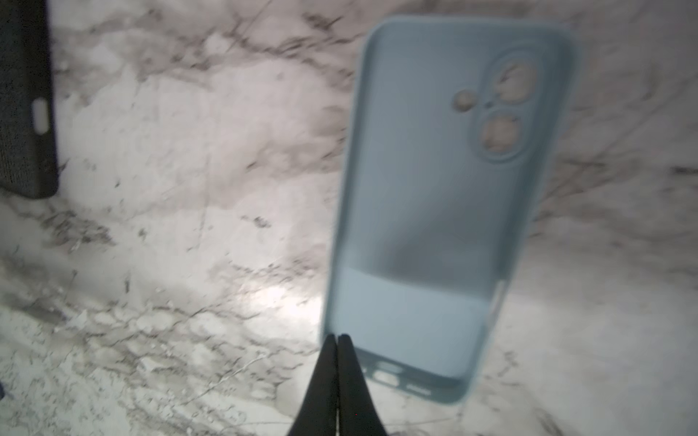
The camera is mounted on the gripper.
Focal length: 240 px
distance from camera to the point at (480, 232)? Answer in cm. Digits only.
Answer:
10.6
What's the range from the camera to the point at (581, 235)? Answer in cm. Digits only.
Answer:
9.7
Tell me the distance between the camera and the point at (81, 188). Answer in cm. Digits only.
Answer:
15.9
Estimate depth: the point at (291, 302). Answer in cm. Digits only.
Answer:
13.6
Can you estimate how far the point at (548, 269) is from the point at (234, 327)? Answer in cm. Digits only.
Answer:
16.6
